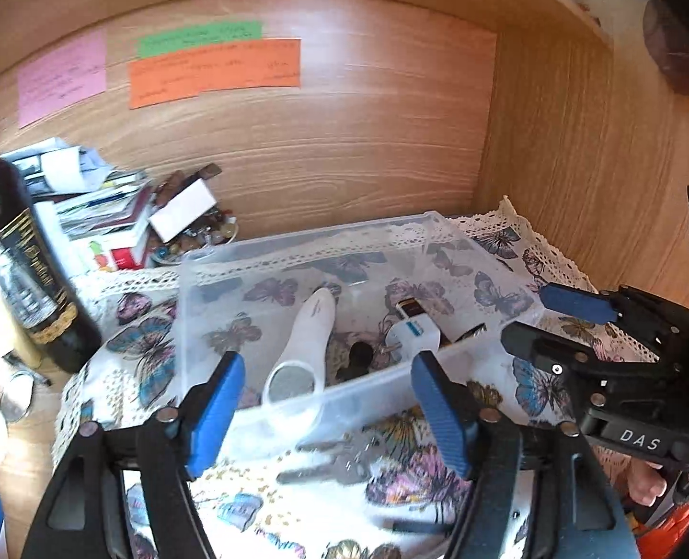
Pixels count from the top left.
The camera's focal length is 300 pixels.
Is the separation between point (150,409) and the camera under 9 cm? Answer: no
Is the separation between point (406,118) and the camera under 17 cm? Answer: no
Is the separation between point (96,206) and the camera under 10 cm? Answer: no
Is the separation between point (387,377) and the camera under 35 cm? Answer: yes
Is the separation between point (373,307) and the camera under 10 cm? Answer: no
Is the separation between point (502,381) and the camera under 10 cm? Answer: no
